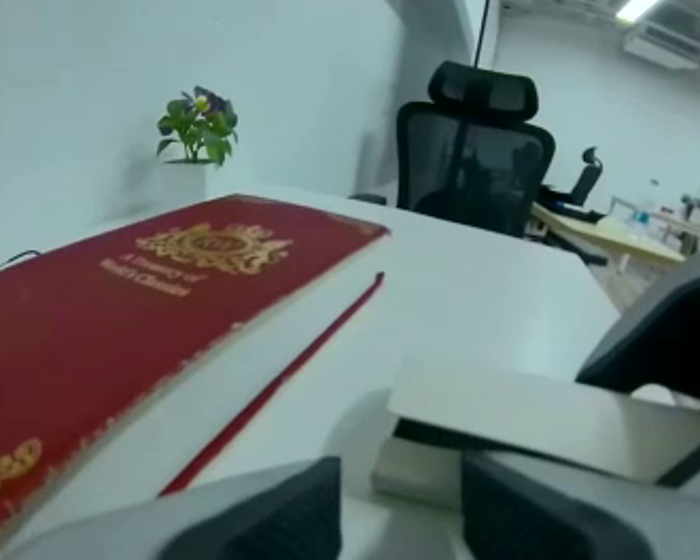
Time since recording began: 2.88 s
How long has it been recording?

It has been recording for 2.88 s.

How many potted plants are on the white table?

Just one.

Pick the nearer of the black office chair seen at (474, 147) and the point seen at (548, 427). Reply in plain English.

The closer one is the point seen at (548, 427).

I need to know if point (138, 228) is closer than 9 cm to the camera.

no

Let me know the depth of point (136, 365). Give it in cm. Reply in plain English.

Roughly 8.9 cm from the viewpoint.

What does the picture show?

A gripper is over a white table in an office, with a large red item bearing a gold crest, a thin red strip, a pale box-like object, a potted plant and black chairs around.

